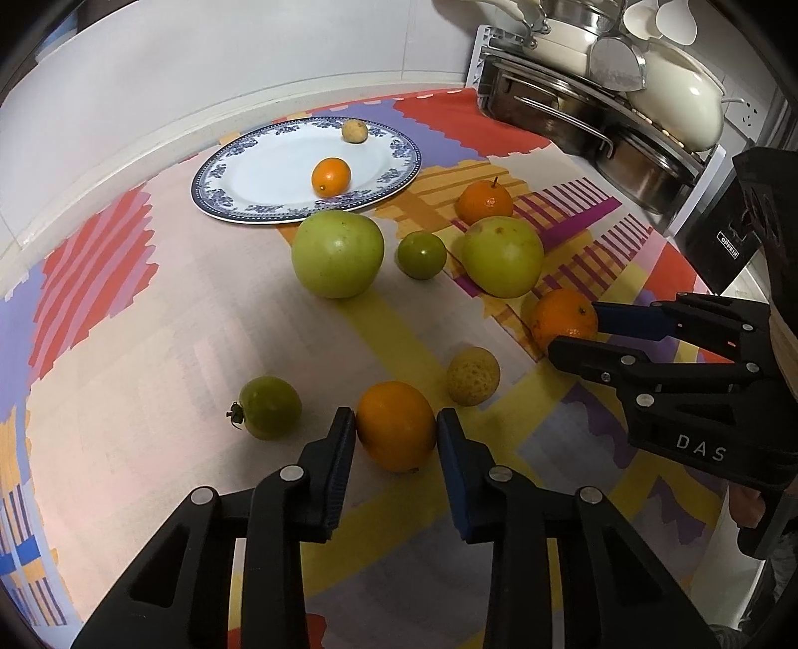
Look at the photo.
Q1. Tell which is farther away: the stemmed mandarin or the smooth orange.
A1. The stemmed mandarin is farther.

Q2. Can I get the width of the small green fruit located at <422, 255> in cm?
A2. roughly 3.0 centimetres

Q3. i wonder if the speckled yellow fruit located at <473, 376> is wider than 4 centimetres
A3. no

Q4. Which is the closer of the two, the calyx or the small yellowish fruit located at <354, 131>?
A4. The calyx is nearer the lens.

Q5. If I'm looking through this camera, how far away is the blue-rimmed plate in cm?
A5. It's about 24.1 centimetres away.

